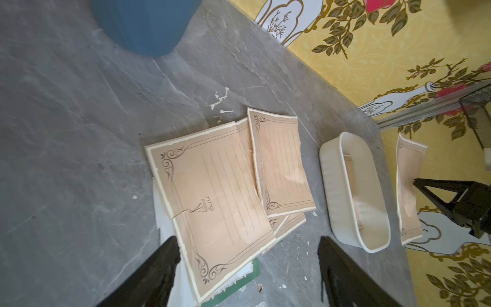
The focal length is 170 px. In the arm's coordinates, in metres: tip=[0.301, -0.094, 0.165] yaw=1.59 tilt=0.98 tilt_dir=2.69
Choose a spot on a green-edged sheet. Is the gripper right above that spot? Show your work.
Green-edged sheet: pixel (239, 279)
Spot straight below the gripper: (181, 231)
Error right in the picture ≈ 0.084 m
Error up in the picture ≈ -0.059 m
Picture right, in the arm's axes = (cos(yaw), sin(yaw)) = (cos(1.59), sin(1.59)) = (-0.019, 1.000)
Picture up, in the arm's axes = (-sin(yaw), cos(yaw)) = (-1.000, -0.019)
Move = error right × picture right + error up × picture up = 0.084 × (-0.019, 1.000) + (-0.059) × (-1.000, -0.019) = (0.057, 0.085) m
New position = tip + move = (0.301, -0.094) + (0.057, 0.085) = (0.358, -0.009) m
Distance to move = √(0.057² + 0.085²) = 0.102 m
Lined up (within 0.02 m)? 0.102 ≥ 0.02, so no
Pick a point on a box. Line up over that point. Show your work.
Box: pixel (342, 186)
Spot straight below the gripper: (181, 231)
Error right in the picture ≈ 0.299 m
Error up in the picture ≈ 0.068 m
Picture right, in the arm's axes = (cos(yaw), sin(yaw)) = (cos(1.59), sin(1.59)) = (-0.019, 1.000)
Picture up, in the arm's axes = (-sin(yaw), cos(yaw)) = (-1.000, -0.019)
Move = error right × picture right + error up × picture up = 0.299 × (-0.019, 1.000) + 0.068 × (-1.000, -0.019) = (-0.074, 0.298) m
New position = tip + move = (0.301, -0.094) + (-0.074, 0.298) = (0.227, 0.204) m
Distance to move = √((-0.074)² + 0.298²) = 0.307 m
Lined up to begin with (within 0.02 m)? 0.307 ≥ 0.02, so no
